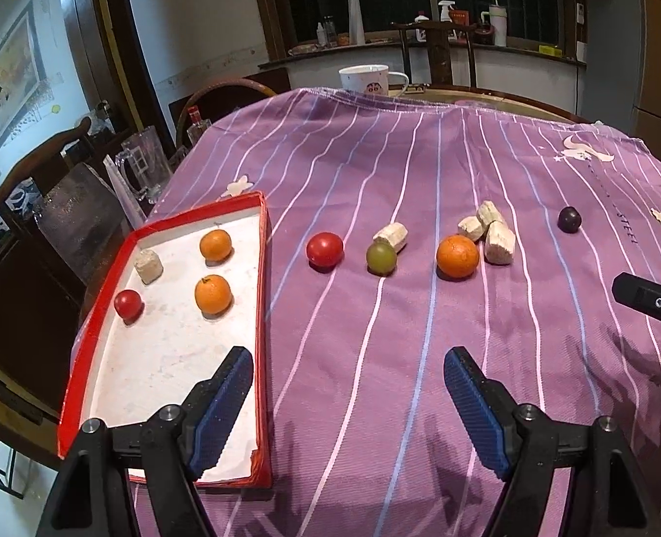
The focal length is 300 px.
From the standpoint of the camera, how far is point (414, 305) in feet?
0.732

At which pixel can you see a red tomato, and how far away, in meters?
(127, 303), 0.257 meters

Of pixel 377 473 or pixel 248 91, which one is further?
pixel 248 91

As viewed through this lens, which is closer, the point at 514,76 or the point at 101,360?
the point at 101,360

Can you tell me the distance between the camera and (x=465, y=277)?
23.1 centimetres

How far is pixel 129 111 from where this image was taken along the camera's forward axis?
1.143 meters

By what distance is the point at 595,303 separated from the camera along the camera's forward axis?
180 millimetres

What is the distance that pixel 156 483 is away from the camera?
1.90 inches

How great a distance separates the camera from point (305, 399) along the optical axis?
7.36 inches

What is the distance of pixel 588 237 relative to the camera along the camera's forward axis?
0.755 ft

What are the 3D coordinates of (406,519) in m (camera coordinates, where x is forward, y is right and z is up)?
(0.120, 0.039, -0.140)

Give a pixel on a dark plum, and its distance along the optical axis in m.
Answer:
(569, 220), 0.237 m

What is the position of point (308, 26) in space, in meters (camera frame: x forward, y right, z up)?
(1.283, -0.150, 1.353)

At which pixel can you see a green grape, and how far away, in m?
(382, 257), 0.242 m

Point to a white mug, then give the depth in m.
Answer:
(364,79), 0.495 m

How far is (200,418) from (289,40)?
1.818m

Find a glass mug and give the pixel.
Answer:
[142, 168]

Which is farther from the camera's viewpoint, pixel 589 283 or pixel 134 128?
pixel 134 128

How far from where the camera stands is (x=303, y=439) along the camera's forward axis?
0.548 ft

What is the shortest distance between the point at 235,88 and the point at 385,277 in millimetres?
1701

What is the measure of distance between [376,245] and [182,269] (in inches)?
8.44

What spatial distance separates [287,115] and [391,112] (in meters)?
0.207

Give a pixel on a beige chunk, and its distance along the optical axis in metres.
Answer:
(149, 266), 0.293 metres
